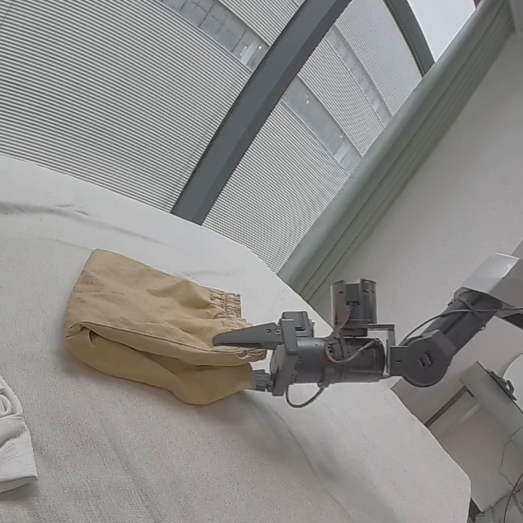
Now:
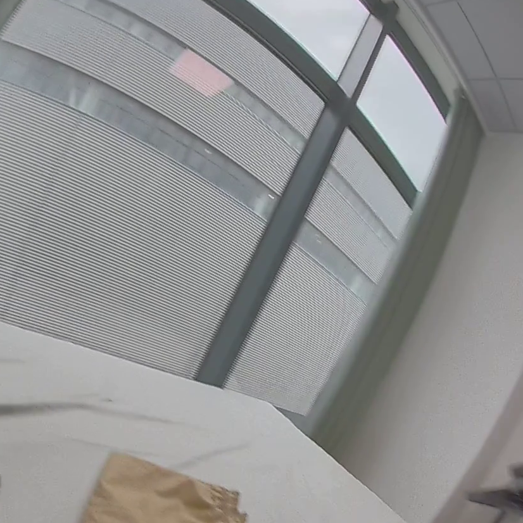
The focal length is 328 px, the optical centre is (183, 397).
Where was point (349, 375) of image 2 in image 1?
[331, 233]
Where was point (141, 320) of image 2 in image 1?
[114, 146]
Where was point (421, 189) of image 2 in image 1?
[435, 63]
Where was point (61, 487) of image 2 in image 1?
[38, 280]
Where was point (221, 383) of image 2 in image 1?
[198, 223]
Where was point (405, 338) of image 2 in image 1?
[392, 207]
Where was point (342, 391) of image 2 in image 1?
[322, 248]
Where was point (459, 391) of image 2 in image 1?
[439, 269]
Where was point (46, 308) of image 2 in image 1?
[5, 130]
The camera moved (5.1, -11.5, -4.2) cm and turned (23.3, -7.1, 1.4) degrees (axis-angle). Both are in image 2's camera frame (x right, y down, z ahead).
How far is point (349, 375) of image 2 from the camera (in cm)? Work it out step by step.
In image 1: (331, 233)
Lens distortion: too large to triangulate
Depth ≈ 174.9 cm
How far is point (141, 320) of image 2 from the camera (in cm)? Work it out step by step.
In image 1: (114, 146)
Lens distortion: too large to triangulate
Depth ≈ 138.3 cm
